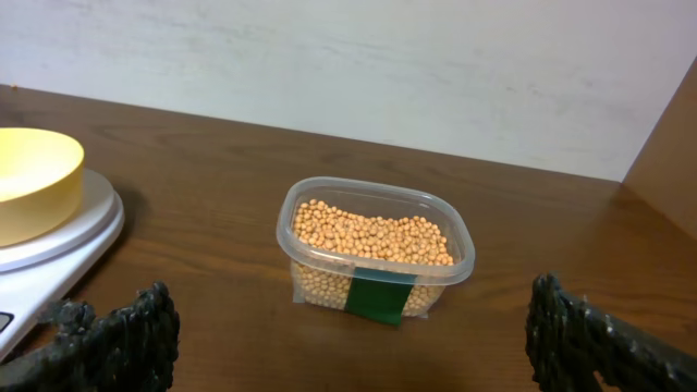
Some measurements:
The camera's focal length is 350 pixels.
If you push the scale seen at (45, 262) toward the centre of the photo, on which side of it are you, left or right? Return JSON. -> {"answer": "left"}
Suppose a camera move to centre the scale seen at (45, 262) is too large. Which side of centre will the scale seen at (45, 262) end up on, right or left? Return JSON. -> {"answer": "right"}
